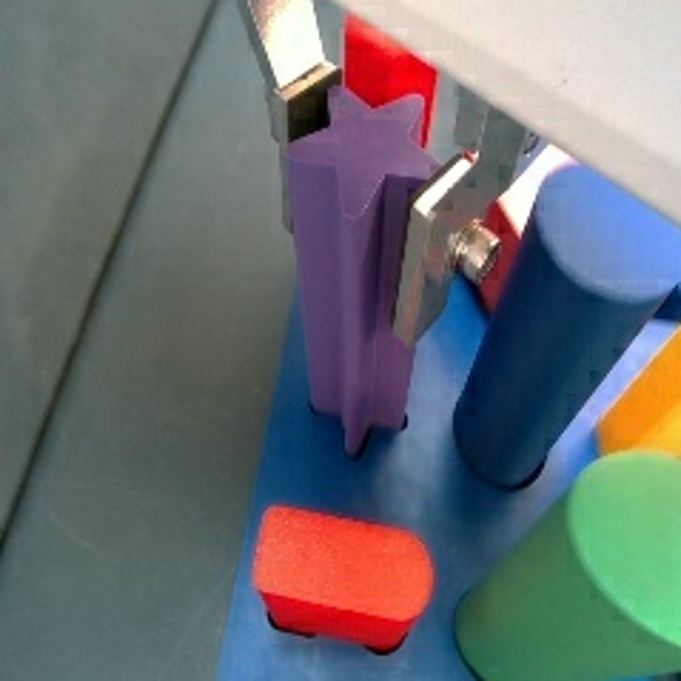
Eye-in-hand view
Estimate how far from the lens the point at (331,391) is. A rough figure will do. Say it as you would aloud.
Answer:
Nineteen centimetres
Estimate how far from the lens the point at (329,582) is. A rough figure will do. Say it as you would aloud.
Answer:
Thirteen centimetres
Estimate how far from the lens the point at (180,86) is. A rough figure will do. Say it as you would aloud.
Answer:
Forty centimetres
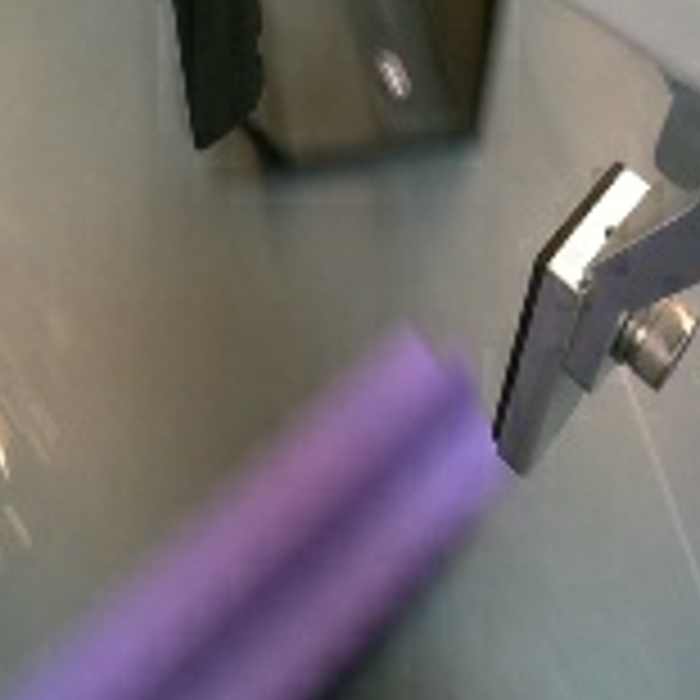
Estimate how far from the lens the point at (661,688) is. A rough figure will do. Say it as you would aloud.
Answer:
Twenty centimetres
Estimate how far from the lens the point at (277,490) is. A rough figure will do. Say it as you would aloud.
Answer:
Eighteen centimetres
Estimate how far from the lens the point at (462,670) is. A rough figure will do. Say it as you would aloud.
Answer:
Twenty centimetres
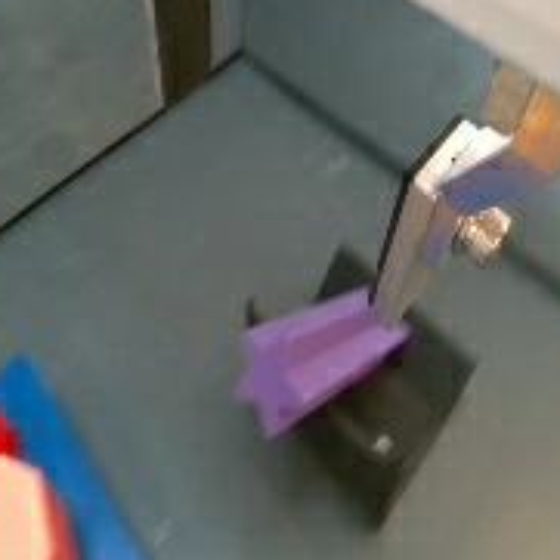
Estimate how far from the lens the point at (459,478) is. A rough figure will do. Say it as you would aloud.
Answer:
Thirty-four centimetres
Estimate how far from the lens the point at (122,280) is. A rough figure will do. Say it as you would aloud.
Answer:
Forty-two centimetres
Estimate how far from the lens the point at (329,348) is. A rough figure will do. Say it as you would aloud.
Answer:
Twenty-eight centimetres
